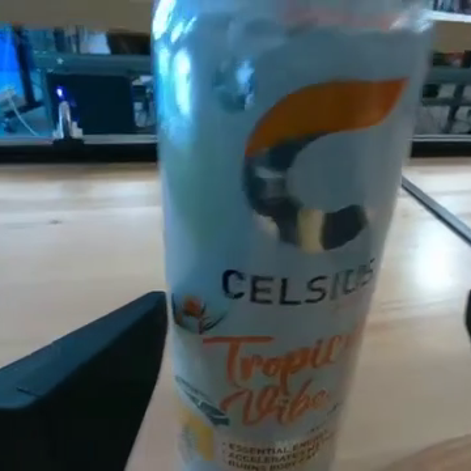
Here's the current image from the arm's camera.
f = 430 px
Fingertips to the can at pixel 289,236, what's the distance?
1.5 in
